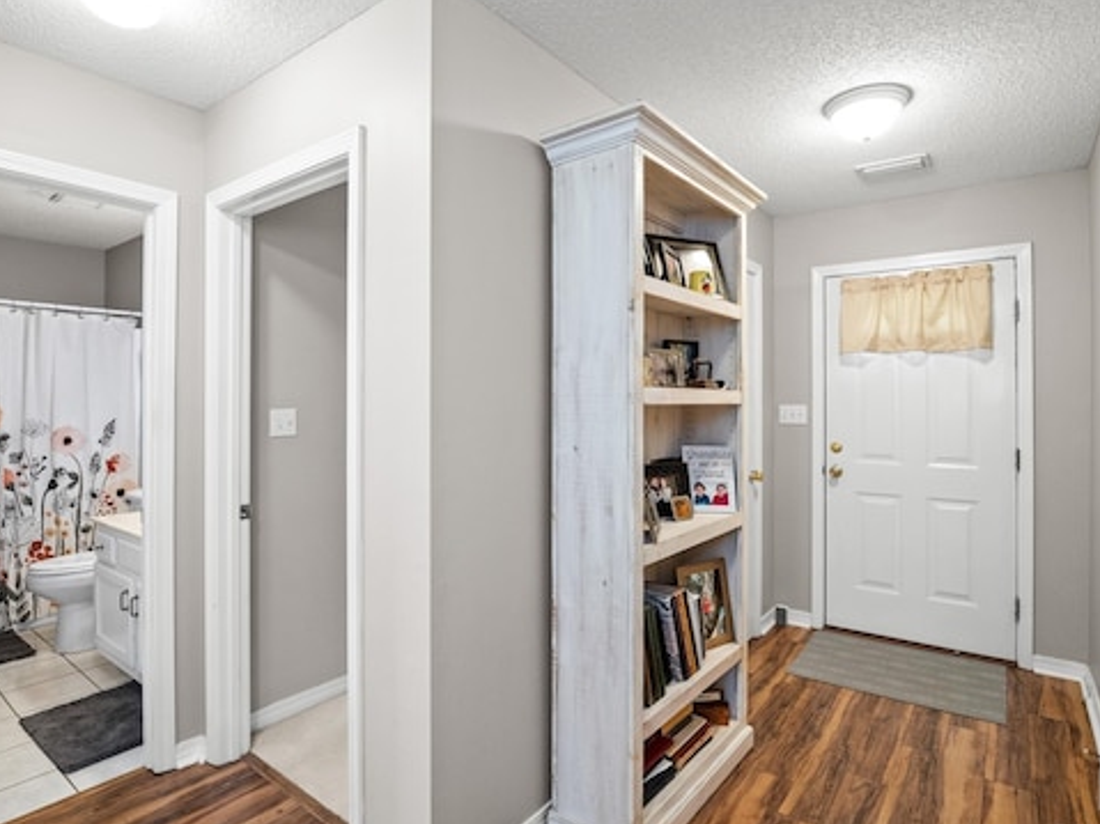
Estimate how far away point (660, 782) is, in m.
2.006
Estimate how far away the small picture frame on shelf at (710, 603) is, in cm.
235.4
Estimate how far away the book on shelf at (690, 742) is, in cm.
217.3
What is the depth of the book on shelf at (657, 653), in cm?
199.9
